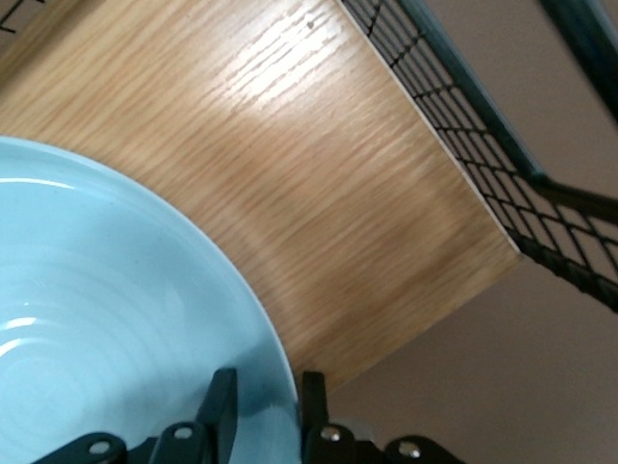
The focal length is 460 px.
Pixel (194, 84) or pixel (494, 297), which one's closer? pixel (194, 84)
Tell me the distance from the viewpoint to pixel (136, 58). 0.136 m
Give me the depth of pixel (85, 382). 0.154 m
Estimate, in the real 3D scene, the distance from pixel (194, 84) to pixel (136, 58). 0.018 m
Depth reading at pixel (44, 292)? 0.146 m
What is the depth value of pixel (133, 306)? 0.147 m
